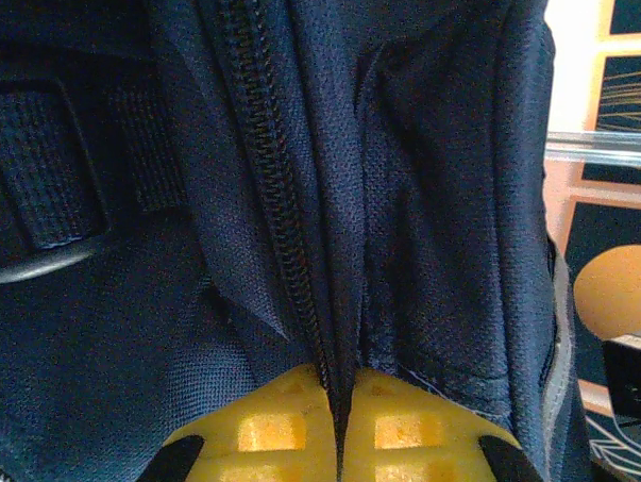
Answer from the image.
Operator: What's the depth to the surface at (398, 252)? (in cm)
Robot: 10.3 cm.
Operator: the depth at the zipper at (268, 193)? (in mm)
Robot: Looks like 84 mm.
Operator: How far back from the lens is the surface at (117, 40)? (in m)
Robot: Somewhere near 0.091 m.
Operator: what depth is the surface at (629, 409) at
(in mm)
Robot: Its depth is about 166 mm.
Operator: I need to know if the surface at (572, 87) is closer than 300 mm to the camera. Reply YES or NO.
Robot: NO
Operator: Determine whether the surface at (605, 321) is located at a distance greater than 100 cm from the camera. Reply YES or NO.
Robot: NO
